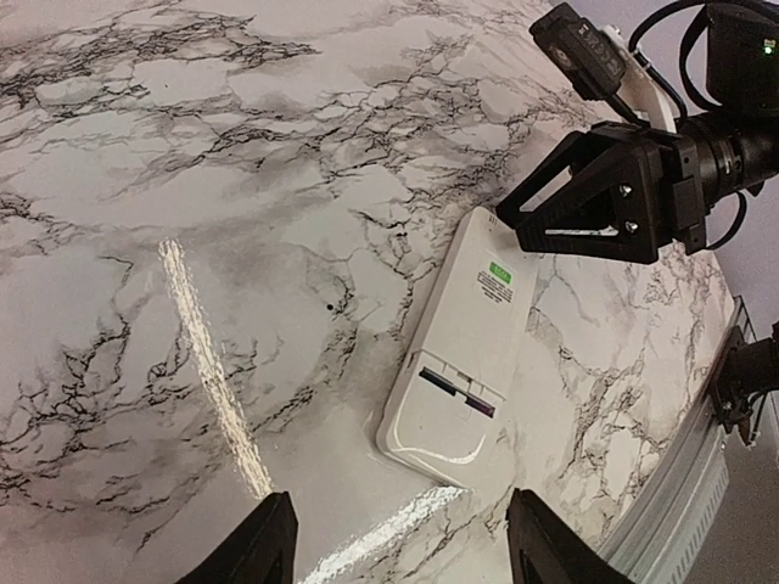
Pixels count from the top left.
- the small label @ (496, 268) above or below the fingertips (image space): above
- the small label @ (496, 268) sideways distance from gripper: right: 5.2 cm
